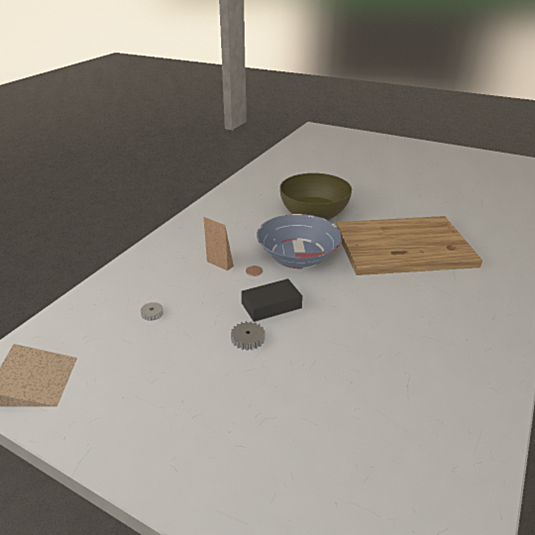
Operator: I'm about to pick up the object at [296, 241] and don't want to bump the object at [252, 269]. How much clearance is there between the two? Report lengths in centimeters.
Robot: 2.3
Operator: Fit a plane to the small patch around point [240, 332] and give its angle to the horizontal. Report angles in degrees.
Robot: 1
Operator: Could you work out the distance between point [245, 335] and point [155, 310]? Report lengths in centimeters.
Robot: 13.3
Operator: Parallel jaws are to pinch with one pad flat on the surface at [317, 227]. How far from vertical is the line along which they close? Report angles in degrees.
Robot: 55
